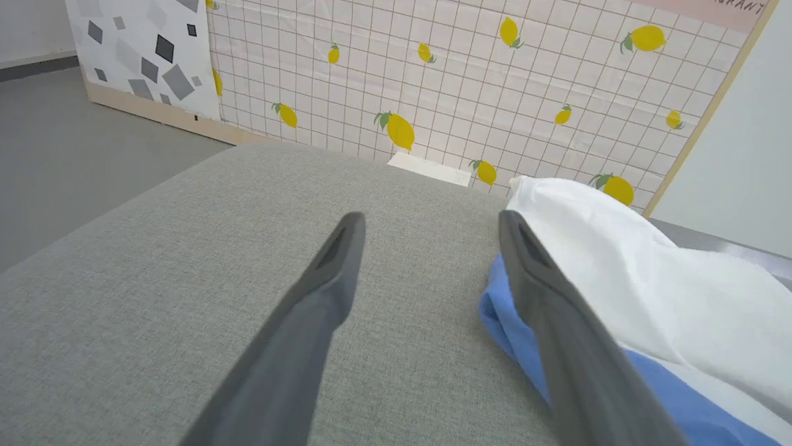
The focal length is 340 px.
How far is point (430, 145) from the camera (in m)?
0.959
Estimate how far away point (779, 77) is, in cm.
83.3
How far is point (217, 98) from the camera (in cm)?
105.9
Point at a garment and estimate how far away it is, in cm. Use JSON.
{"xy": [671, 293], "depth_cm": 25.9}
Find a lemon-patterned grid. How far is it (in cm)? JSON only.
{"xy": [460, 63], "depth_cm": 83.4}
